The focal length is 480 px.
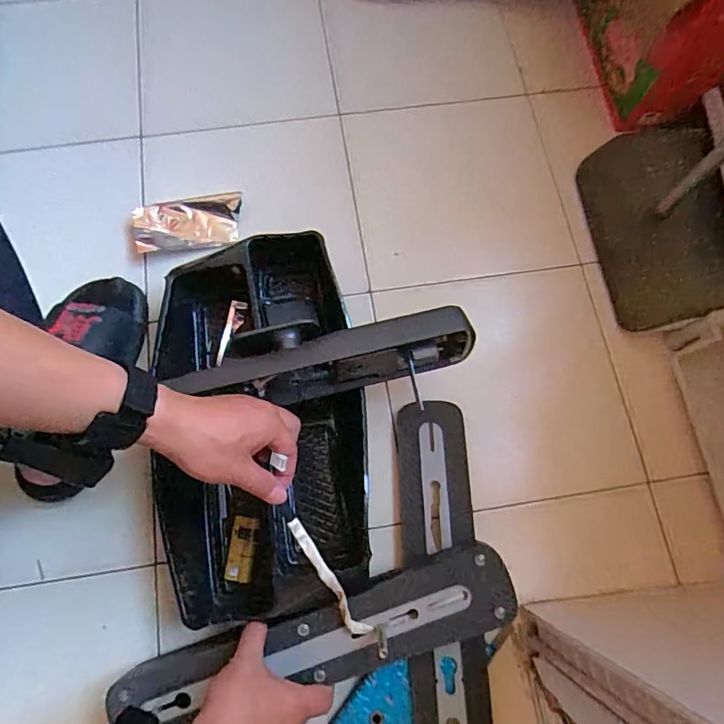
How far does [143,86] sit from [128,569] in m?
0.84

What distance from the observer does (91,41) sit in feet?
2.76

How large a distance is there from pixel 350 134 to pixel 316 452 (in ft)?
1.55

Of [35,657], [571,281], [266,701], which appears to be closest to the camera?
[266,701]

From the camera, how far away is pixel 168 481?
0.55m

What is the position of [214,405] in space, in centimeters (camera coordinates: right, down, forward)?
(-11.6, 3.4, 37.5)

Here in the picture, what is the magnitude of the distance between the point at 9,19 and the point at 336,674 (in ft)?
3.71

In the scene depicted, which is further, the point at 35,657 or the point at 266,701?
the point at 35,657

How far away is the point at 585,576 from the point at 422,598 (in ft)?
0.72

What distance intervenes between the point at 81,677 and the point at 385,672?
12.73 inches

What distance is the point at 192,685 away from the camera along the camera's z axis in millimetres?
468

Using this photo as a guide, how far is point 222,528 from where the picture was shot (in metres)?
0.55

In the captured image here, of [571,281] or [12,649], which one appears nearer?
[12,649]

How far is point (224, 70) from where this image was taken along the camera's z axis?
2.780 ft

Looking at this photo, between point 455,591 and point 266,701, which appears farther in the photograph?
point 455,591

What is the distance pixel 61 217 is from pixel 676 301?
38.77 inches

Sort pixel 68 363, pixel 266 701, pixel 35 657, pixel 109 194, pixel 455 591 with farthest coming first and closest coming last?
1. pixel 109 194
2. pixel 35 657
3. pixel 455 591
4. pixel 266 701
5. pixel 68 363

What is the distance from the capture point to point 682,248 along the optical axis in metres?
0.61

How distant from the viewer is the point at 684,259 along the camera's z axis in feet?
2.02

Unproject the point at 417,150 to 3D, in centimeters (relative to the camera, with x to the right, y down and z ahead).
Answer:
(8.6, -32.9, 74.6)

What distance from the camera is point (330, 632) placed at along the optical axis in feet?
1.52

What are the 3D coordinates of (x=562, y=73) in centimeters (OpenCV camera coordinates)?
(29.2, -42.2, 69.8)

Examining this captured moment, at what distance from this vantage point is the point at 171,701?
0.46 m
